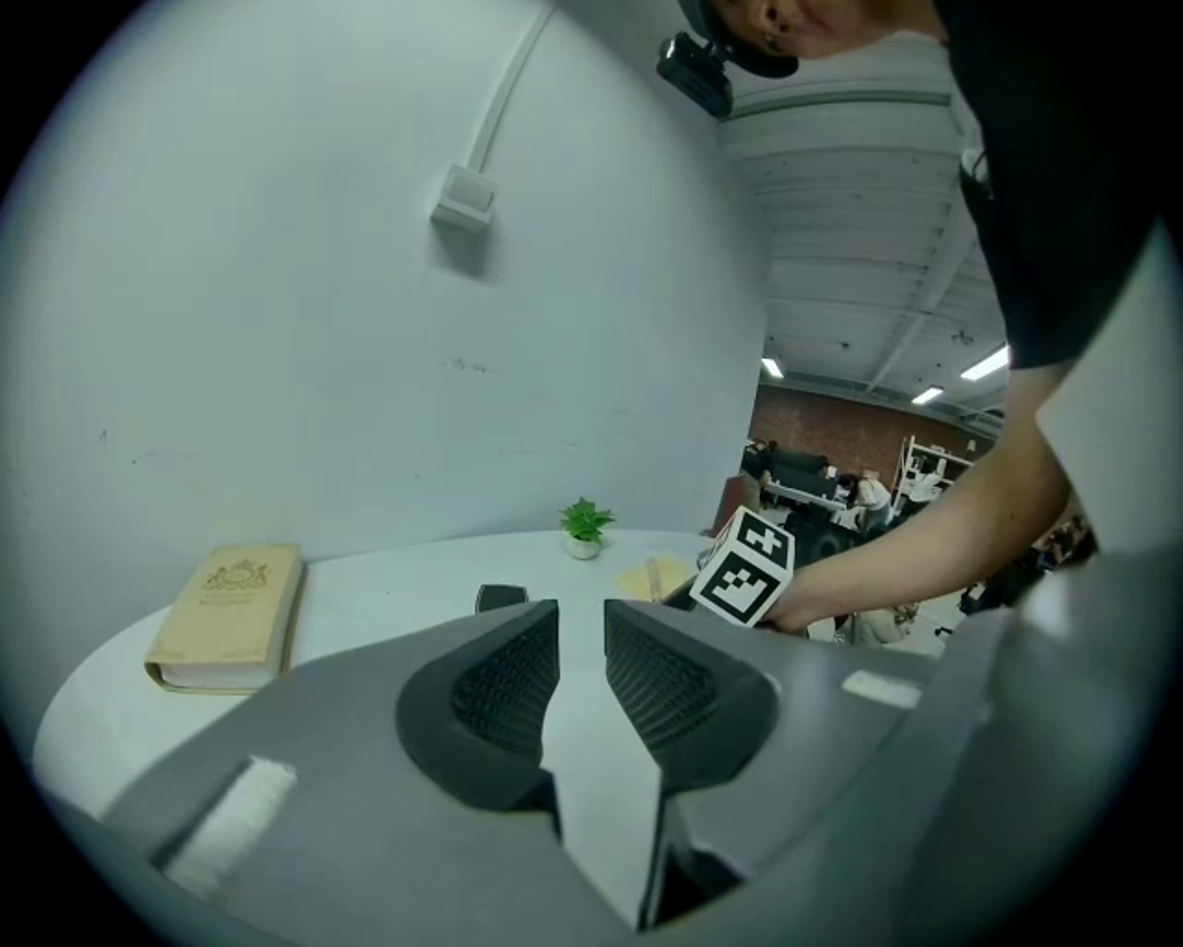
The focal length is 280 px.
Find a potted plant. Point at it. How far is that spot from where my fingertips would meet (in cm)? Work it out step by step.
Where the fingertips would meet: at (603, 596), depth ≈ 11.0 cm
Potted plant: at (585, 524), depth ≈ 48.5 cm
Forward = object depth − fingertip depth = 48.5 − 11.0 = 37.5 cm
Right of the fingertips ≈ -0.7 cm
Down from the fingertips ≈ 4.6 cm
Total distance = √(forward² + right² + down²) = √(37.5² + (-0.7)² + 4.6²) = 37.8 cm
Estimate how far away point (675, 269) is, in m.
0.76
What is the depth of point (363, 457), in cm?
35.6
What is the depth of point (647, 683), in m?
0.08
